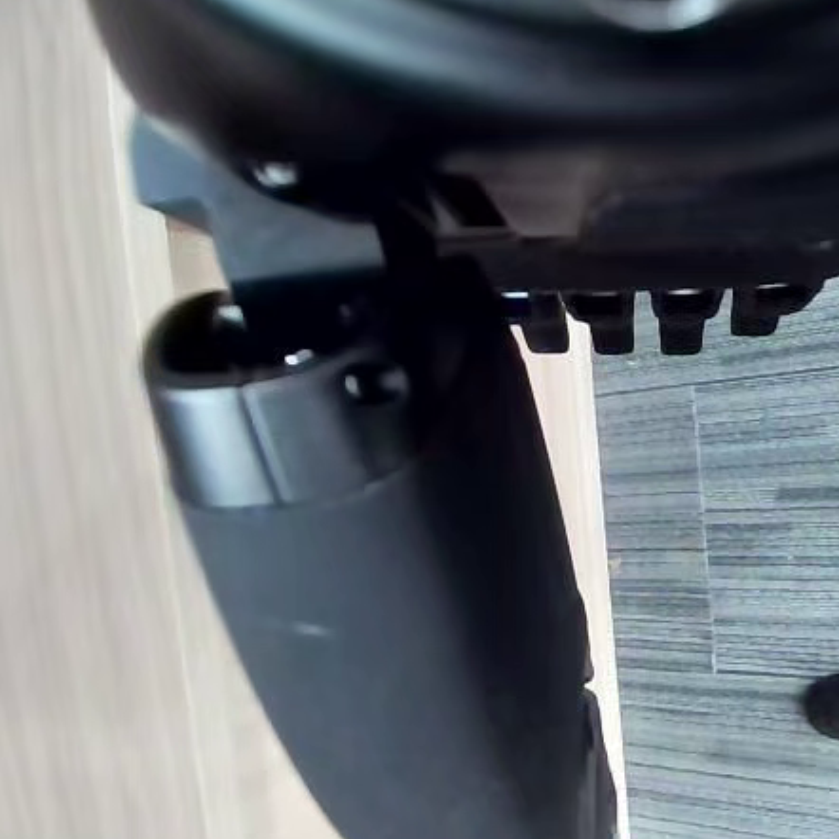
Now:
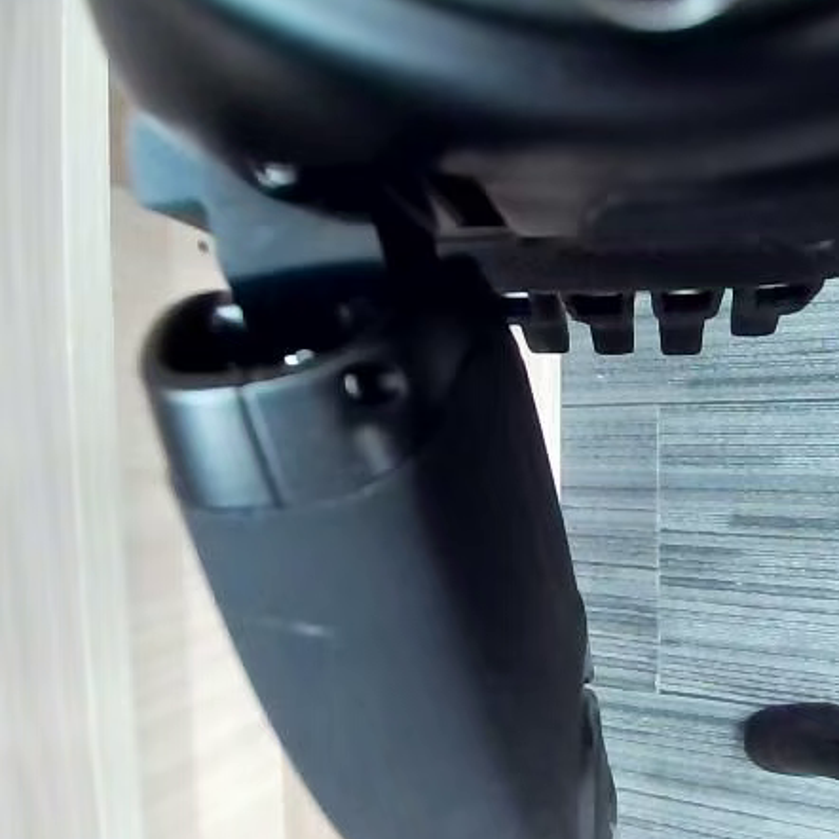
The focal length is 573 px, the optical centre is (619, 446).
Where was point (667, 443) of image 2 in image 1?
[705, 422]
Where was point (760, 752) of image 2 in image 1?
[823, 724]
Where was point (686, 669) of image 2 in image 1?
[741, 647]
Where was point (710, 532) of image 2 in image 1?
[757, 508]
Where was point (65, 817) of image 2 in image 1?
[163, 828]
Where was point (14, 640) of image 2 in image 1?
[100, 658]
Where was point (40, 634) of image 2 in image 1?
[127, 649]
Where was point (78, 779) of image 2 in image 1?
[175, 788]
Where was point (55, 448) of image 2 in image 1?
[128, 465]
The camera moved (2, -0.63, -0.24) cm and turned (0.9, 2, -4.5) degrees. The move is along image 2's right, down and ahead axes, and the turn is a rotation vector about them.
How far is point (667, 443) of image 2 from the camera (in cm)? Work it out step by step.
Same point in image 1: (705, 422)
Lens distortion: small
With the camera's turn undone = (705, 422) rotated by (-0.9, -2, 4.5) degrees = (686, 437)
Shift in x = 686 - 667 = 19 px
Pixels from centre = 686 - 619 = 67 px
Depth = (focal length * move right - pixels from centre * move ahead) / shift = (573 * 2 - 67 * (-0.24)) / 19 = (1146 - (-16.08)) / 19 = 1162.08 / 19 = 61.2 cm
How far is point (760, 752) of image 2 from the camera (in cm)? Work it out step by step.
Same point in image 1: (823, 724)
Lens distortion: small
With the camera's turn undone = (823, 724) rotated by (-0.9, -2, 4.5) degrees = (780, 746)
Shift in x = 780 - 760 = 20 px
Pixels from centre = 780 - 619 = 161 px
Depth = (focal length * move right - pixels from centre * move ahead) / shift = (573 * 2 - 161 * (-0.24)) / 20 = (1146 - (-38.64)) / 20 = 1184.64 / 20 = 59.2 cm
